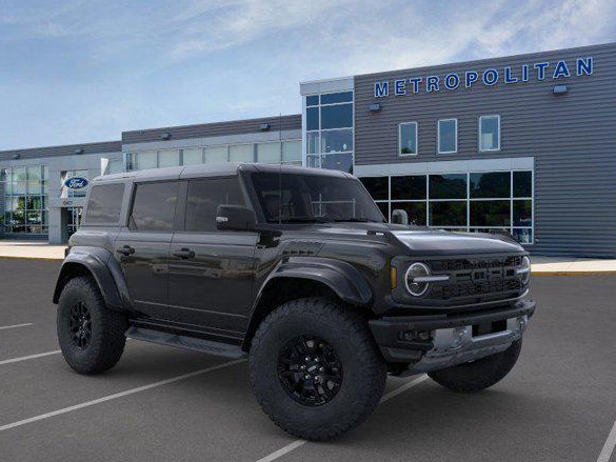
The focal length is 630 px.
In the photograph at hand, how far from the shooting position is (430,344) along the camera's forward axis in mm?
4155

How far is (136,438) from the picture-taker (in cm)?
448

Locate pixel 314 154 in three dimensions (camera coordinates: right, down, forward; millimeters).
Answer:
(288, -3515, 28940)

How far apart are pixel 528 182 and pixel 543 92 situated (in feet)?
11.5

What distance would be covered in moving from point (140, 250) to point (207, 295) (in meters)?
1.01

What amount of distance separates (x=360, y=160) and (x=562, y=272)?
12007 mm

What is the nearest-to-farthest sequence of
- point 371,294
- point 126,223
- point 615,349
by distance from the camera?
point 371,294 < point 126,223 < point 615,349

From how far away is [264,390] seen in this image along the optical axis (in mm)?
4582

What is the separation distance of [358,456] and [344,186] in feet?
9.01

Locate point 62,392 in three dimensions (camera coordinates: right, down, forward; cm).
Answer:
(-221, 145, 570)

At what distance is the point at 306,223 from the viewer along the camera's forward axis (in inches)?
211

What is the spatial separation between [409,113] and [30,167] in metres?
31.5

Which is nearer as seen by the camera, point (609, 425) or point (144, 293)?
point (609, 425)

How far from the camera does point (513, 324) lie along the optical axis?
16.0 feet

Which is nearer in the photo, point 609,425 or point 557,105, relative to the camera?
point 609,425

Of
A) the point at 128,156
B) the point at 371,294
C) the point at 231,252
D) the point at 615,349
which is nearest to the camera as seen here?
the point at 371,294

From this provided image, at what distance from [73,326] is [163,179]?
186 cm

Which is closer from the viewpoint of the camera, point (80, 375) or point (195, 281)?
point (195, 281)

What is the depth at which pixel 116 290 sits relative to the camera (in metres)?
6.03

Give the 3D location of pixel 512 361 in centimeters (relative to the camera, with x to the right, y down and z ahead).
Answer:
(181, 115, 561)

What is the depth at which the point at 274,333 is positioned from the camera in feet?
15.0

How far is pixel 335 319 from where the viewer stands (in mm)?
4332

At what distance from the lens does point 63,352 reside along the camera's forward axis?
646 centimetres
